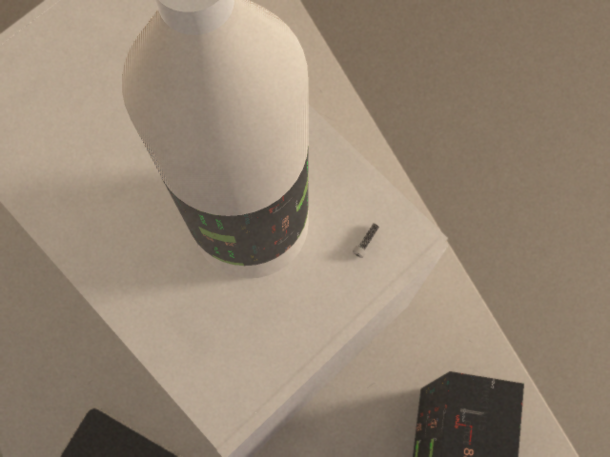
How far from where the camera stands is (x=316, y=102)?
0.88 metres

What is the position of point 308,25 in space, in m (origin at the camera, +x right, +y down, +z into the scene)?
(0.004, -0.245, 0.910)

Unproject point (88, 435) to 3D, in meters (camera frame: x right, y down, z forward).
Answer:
(-0.220, 0.210, 0.766)

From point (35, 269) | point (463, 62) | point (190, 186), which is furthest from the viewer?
point (463, 62)

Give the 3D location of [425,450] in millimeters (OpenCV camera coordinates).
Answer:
(109, 202, 687)

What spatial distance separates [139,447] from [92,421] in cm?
5.6

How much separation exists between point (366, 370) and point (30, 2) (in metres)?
1.49

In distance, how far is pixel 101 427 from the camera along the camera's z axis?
0.77m

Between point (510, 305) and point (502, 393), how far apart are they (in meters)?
1.07

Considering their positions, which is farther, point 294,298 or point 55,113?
point 55,113

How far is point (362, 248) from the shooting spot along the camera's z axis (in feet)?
1.85

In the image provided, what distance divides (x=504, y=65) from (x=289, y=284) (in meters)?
1.41

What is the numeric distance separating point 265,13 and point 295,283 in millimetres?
265

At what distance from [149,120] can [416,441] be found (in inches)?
20.72

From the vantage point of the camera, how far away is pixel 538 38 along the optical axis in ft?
6.03

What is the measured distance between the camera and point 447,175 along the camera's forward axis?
1736mm

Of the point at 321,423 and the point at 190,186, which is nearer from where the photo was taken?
the point at 190,186

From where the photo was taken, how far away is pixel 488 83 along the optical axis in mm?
1802

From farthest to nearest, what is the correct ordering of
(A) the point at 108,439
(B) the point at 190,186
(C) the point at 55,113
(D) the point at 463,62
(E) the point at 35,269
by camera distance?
(D) the point at 463,62 → (E) the point at 35,269 → (A) the point at 108,439 → (C) the point at 55,113 → (B) the point at 190,186

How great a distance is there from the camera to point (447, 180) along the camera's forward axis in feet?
5.68

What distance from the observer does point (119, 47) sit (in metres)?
0.62

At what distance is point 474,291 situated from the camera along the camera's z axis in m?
0.81
